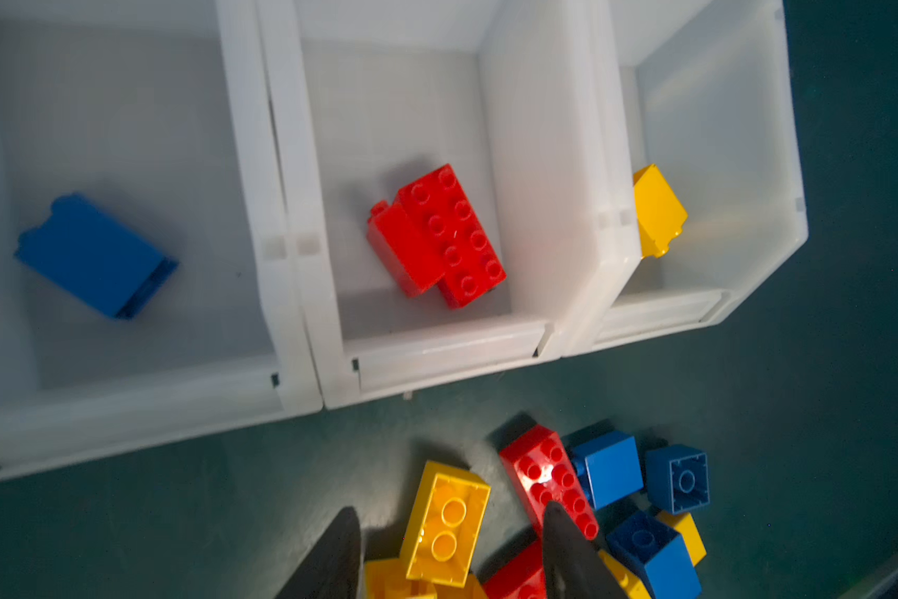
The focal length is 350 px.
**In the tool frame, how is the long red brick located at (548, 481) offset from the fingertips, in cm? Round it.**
It's 6 centimeters to the right, 9 centimeters down and 7 centimeters forward in the gripper's frame.

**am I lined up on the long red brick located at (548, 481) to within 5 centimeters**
no

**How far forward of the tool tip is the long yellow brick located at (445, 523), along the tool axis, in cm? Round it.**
Estimated 5 centimeters.

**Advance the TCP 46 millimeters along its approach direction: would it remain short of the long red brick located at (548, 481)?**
yes

